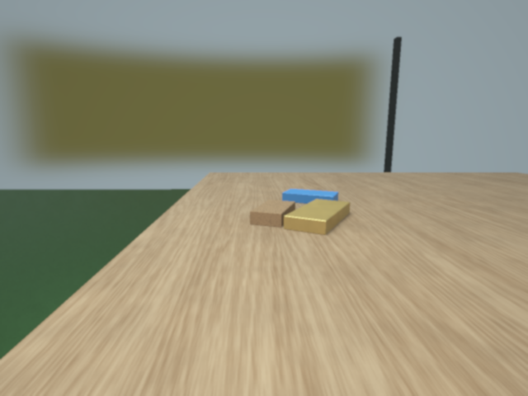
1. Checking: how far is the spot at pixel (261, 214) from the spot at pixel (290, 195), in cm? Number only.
18.5
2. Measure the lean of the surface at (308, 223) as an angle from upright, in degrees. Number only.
1
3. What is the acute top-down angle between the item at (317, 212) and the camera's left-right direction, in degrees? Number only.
63
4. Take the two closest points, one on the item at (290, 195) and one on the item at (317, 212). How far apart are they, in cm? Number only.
4.3
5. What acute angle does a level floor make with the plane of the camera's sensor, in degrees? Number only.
79
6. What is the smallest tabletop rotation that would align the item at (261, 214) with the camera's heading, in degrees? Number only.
18
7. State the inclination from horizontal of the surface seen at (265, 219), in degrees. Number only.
90
